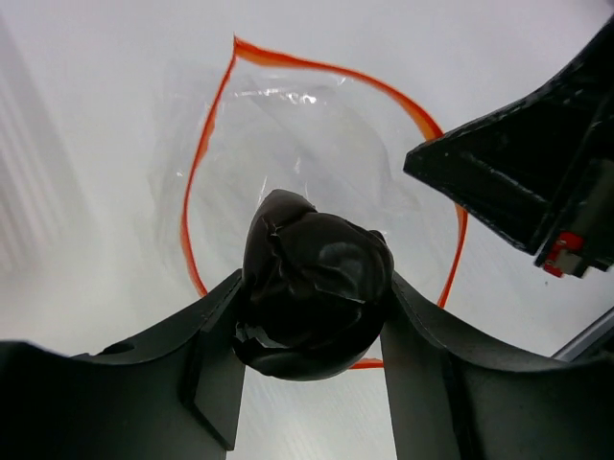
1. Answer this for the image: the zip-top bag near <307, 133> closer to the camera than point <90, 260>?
no
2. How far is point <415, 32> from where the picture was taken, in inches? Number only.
16.5
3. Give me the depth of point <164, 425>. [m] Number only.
0.066
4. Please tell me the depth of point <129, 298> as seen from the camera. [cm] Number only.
30.4
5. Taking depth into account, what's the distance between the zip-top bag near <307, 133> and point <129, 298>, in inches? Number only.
8.6
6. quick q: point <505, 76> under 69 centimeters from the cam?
yes
